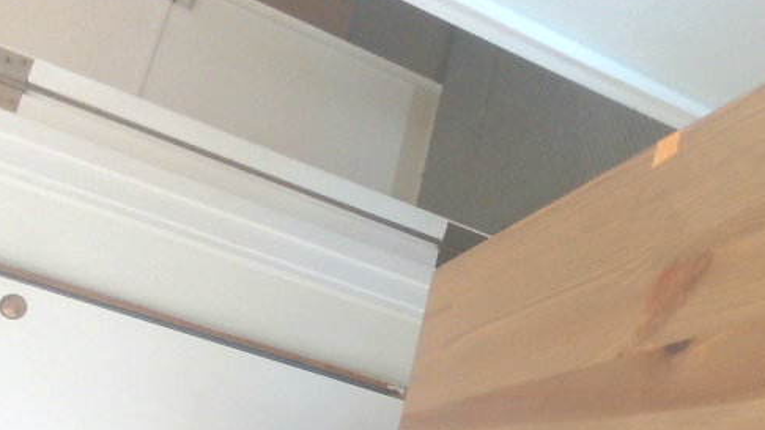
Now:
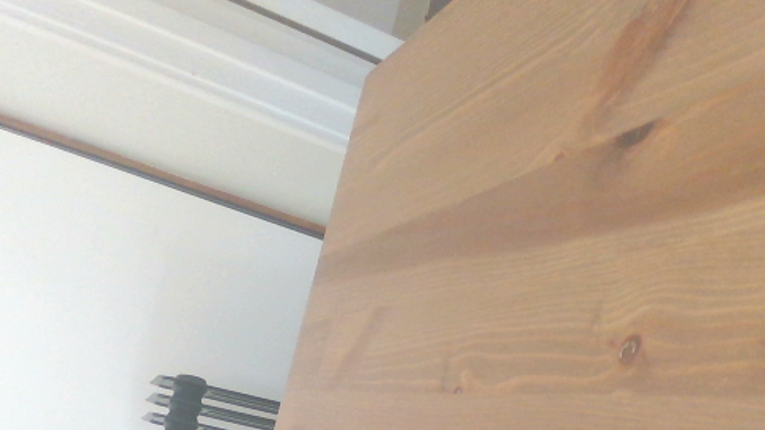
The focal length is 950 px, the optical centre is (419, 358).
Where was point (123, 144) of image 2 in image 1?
[156, 298]
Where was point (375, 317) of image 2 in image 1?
out of view
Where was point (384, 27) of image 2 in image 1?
[388, 189]
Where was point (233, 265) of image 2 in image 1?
[256, 406]
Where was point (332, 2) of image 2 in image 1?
[339, 163]
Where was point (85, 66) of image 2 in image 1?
[123, 230]
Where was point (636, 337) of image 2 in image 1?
out of view
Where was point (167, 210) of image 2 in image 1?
[196, 357]
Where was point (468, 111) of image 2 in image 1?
[537, 311]
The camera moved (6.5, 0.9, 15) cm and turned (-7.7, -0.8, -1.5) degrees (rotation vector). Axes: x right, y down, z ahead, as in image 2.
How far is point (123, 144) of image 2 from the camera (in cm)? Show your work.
Same point in image 1: (156, 298)
Lens distortion: small
Without the rotation = (156, 298) rotated by (7.7, 0.8, 1.5) degrees = (169, 162)
Parallax in x = 169 − 123 = 46 px
Pixels from centre = 169 − 419 = -250 px
Depth = (focal length × move right − pixels from centre × move ahead) / parallax = (950 × 6.5 − (-250) × 15) / 46 = (6175 − (-3750)) / 46 = 9925 / 46 = 215.8 cm
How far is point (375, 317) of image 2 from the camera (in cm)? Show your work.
Same point in image 1: out of view, so can't triangulate
Depth ≈ 50.6 cm
